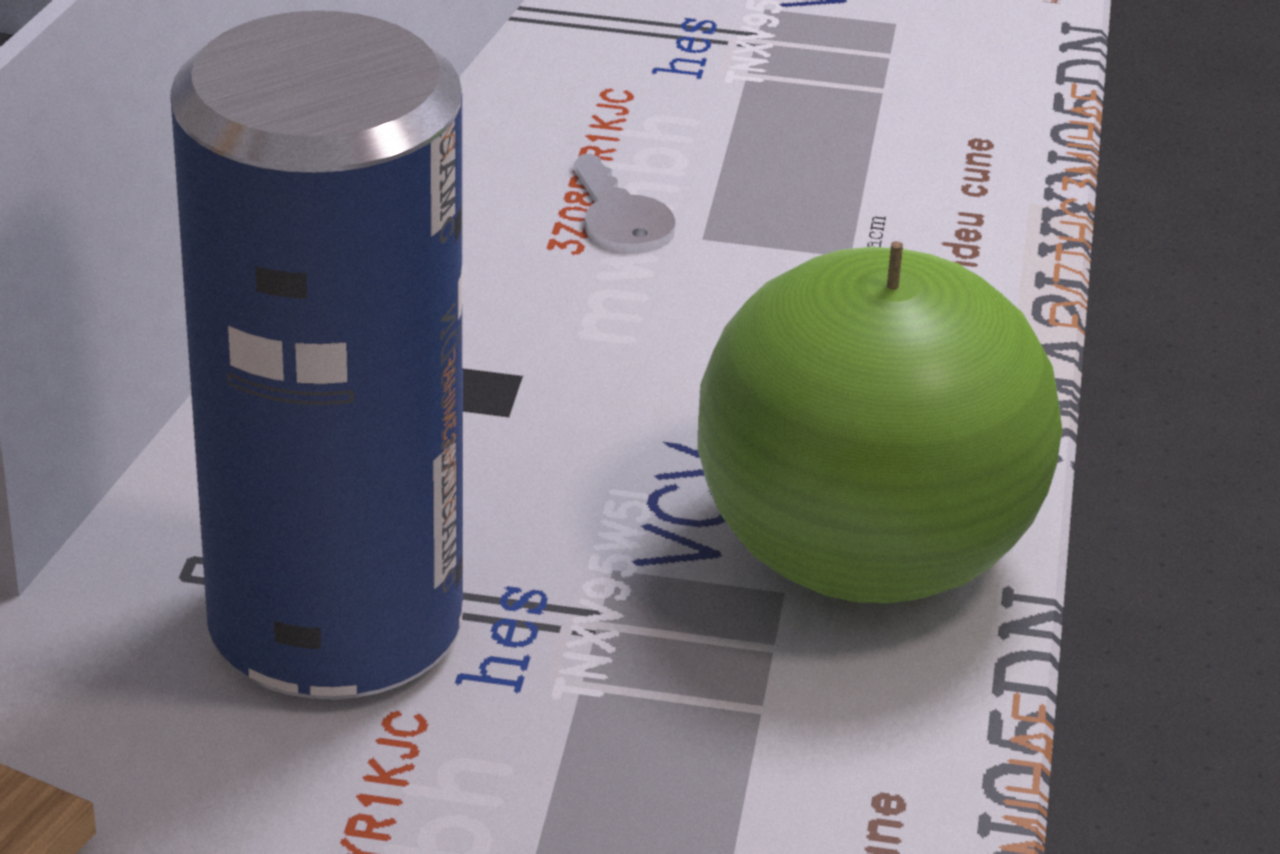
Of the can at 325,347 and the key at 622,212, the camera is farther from the key.
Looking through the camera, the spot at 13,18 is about 773mm away.
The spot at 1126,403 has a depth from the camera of 1724mm.
